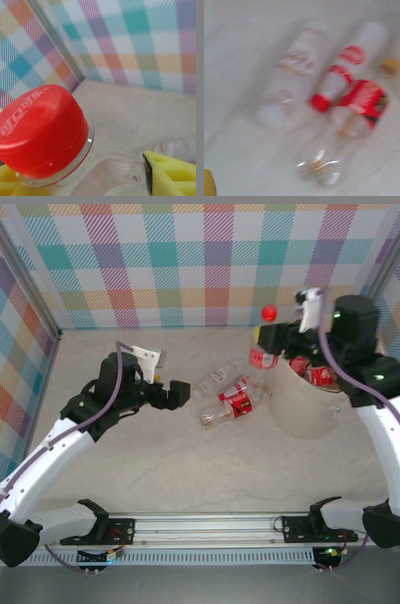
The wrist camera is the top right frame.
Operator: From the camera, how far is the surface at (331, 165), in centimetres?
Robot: about 38.0 centimetres
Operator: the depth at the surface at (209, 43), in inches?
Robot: about 17.3 inches
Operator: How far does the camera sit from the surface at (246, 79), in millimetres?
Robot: about 422 millimetres
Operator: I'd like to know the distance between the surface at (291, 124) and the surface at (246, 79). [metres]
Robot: about 0.105 metres
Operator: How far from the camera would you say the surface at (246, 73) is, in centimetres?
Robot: about 42.6 centimetres
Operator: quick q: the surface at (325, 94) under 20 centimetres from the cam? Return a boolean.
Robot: false
